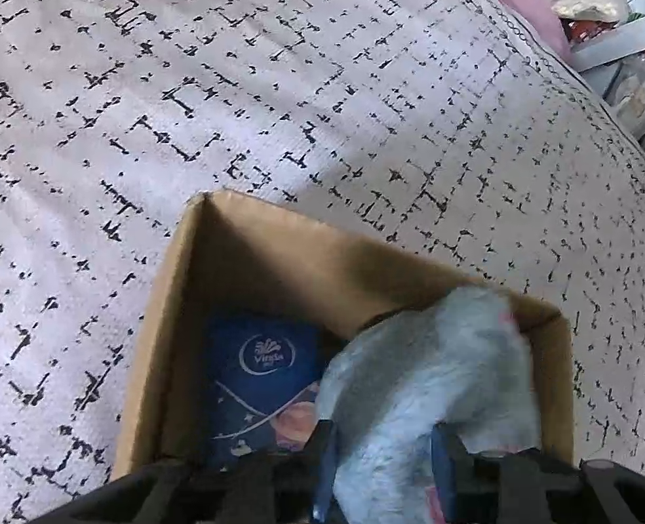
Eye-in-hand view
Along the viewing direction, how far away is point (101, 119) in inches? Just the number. 9.6
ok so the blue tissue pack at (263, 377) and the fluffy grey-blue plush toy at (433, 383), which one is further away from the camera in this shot blue tissue pack
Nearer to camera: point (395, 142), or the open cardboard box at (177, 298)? open cardboard box at (177, 298)
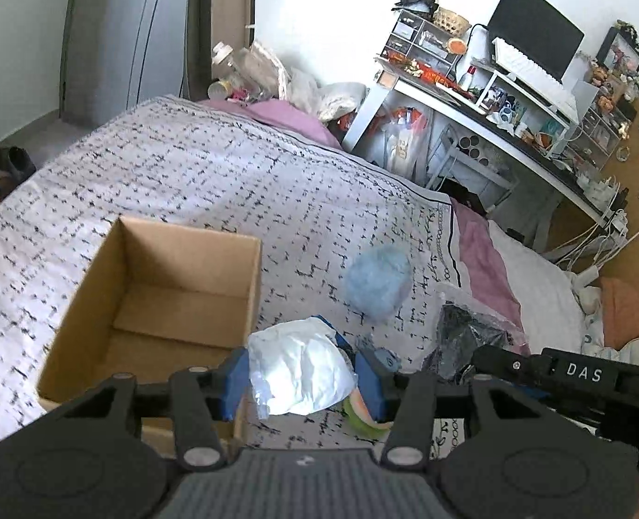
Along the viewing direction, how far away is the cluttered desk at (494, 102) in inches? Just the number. 35.5
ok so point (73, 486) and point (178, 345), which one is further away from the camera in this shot point (178, 345)
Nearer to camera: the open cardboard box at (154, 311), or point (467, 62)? open cardboard box at (154, 311)
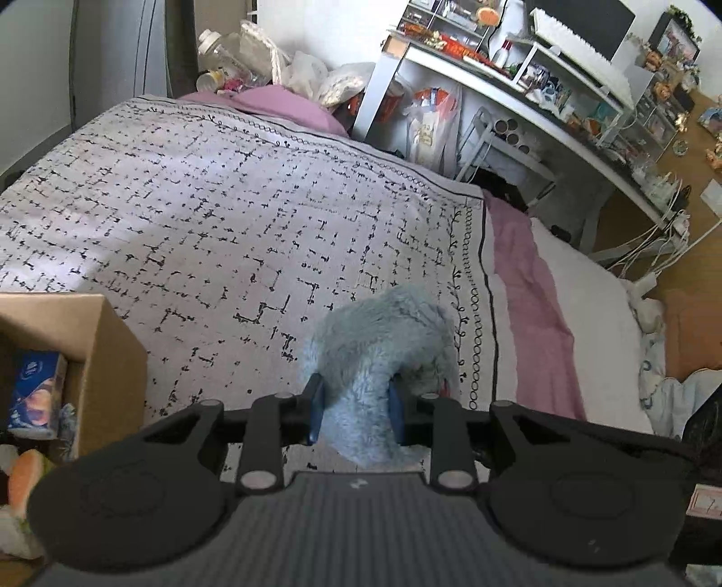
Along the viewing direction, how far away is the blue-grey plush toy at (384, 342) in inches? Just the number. 5.6
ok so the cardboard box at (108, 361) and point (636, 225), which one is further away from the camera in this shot point (636, 225)
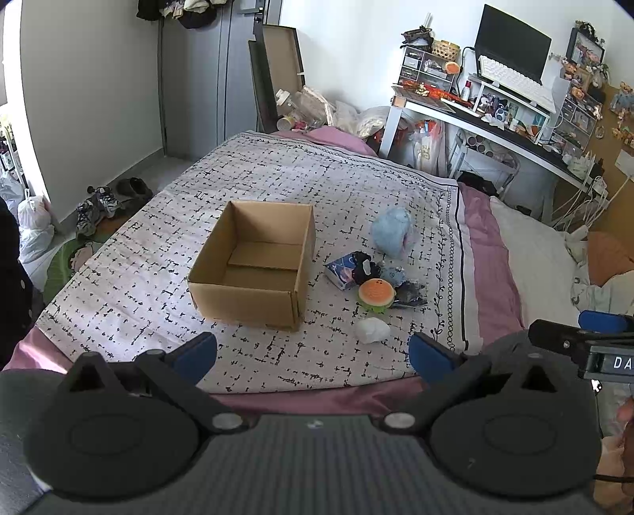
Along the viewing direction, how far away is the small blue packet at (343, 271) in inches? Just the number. 19.6
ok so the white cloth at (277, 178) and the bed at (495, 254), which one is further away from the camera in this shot white cloth
